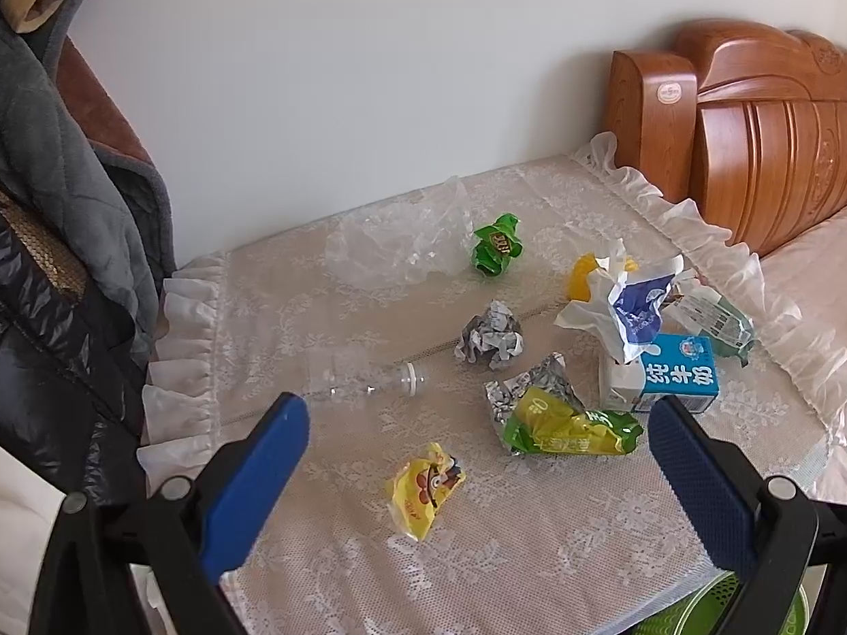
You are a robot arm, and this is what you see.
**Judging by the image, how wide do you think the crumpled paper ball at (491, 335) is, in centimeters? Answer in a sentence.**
The real-world width of the crumpled paper ball at (491, 335) is close to 6.3 cm.

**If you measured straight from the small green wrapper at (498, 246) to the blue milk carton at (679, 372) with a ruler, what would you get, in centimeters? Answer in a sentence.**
The small green wrapper at (498, 246) and the blue milk carton at (679, 372) sit about 23.1 cm from each other.

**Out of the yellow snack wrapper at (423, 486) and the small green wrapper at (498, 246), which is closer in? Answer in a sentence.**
Measured from the camera, the closer of the yellow snack wrapper at (423, 486) and the small green wrapper at (498, 246) is the yellow snack wrapper.

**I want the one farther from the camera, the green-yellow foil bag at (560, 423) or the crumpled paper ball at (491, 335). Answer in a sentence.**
Checking the green-yellow foil bag at (560, 423) against the crumpled paper ball at (491, 335), the farther from the camera turns out to be the crumpled paper ball.

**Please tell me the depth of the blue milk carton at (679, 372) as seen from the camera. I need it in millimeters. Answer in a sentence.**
The blue milk carton at (679, 372) sits 333 mm from the camera.

